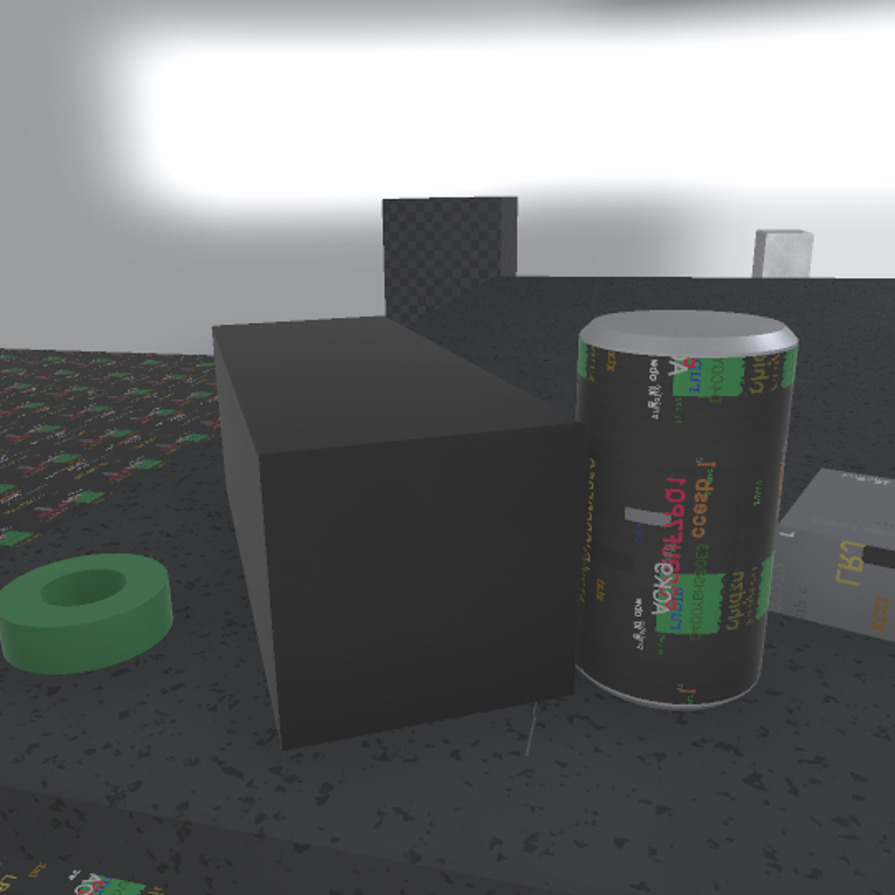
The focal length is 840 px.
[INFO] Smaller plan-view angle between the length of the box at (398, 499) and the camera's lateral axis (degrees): 72
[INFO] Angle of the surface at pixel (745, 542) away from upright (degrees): 0
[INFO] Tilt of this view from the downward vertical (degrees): 73
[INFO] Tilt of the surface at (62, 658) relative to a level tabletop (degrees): 90
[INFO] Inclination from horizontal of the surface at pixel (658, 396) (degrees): 90
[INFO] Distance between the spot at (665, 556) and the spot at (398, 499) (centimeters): 8.3
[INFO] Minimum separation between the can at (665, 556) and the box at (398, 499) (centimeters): 0.6
